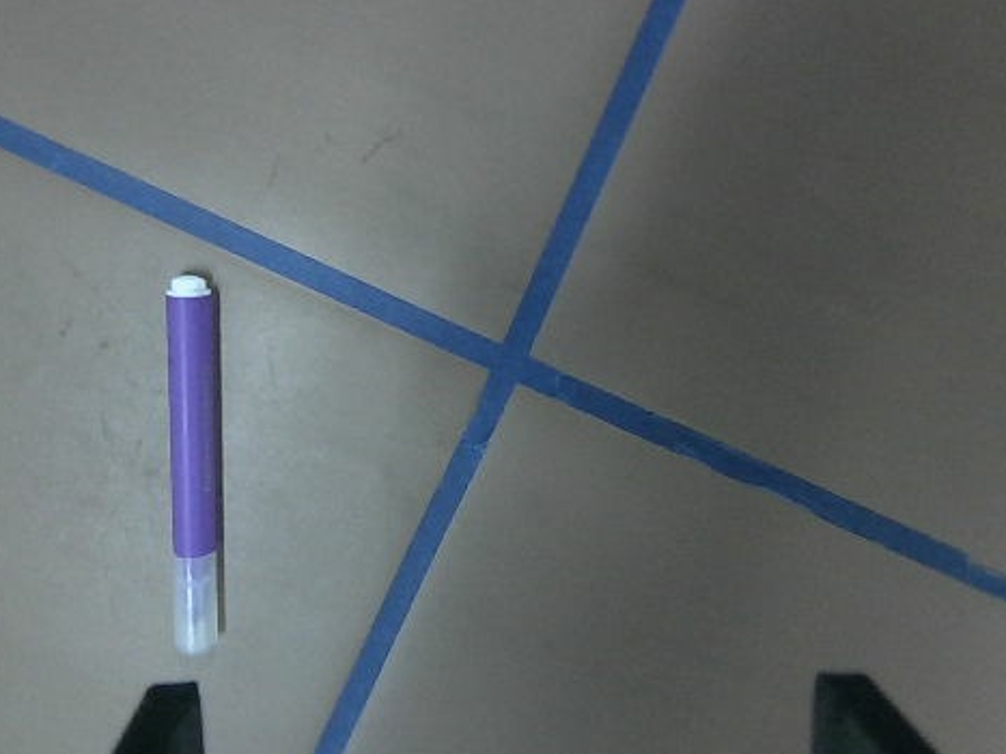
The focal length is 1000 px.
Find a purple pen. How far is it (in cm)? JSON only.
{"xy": [190, 300], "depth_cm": 33.9}
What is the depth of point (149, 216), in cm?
34.8
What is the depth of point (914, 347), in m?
0.344
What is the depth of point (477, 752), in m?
0.372
